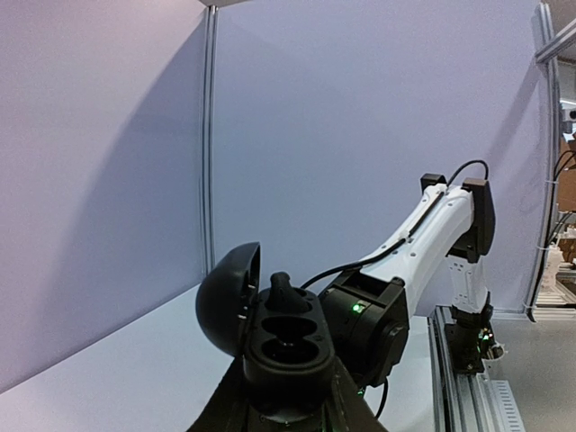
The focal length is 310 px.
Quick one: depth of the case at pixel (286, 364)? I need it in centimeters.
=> about 6.7 centimeters
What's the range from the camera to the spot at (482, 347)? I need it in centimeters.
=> about 54.0 centimeters
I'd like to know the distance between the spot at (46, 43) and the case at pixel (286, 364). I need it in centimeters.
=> about 66.4 centimeters
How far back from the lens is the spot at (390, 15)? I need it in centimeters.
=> about 70.2 centimeters
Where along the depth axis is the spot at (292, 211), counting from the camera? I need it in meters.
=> about 0.896 meters
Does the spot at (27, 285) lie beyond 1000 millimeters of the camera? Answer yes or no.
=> no
